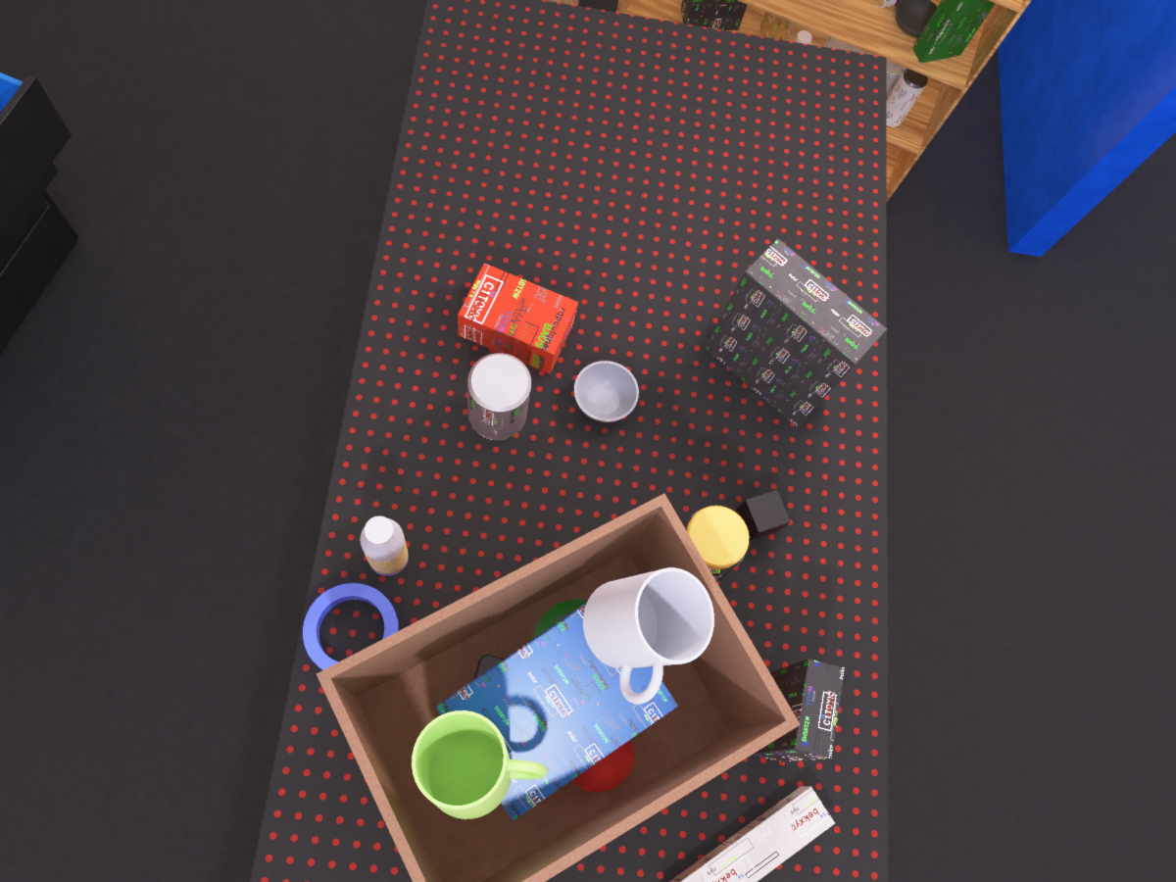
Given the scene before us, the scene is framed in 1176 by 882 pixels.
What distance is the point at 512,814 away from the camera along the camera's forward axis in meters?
1.000

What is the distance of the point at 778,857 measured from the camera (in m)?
1.074

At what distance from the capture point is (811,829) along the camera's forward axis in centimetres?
108.8

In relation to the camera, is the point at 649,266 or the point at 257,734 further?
the point at 257,734

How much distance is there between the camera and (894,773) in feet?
6.167

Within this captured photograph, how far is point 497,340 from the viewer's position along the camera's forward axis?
124.3 centimetres

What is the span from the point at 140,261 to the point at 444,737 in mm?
1495

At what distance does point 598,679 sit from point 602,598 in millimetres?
97

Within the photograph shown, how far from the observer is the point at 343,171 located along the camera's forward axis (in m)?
2.175

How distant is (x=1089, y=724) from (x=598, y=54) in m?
1.583

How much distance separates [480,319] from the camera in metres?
1.220

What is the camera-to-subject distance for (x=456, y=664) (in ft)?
3.732

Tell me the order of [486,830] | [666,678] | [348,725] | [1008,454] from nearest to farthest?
[348,725] < [486,830] < [666,678] < [1008,454]

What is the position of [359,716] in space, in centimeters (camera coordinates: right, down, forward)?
(-23.8, 28.7, 102.2)

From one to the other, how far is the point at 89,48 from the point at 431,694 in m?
1.849

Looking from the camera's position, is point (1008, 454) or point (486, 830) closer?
point (486, 830)

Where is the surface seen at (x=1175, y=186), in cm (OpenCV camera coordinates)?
(145.1, -62.8, 242.6)
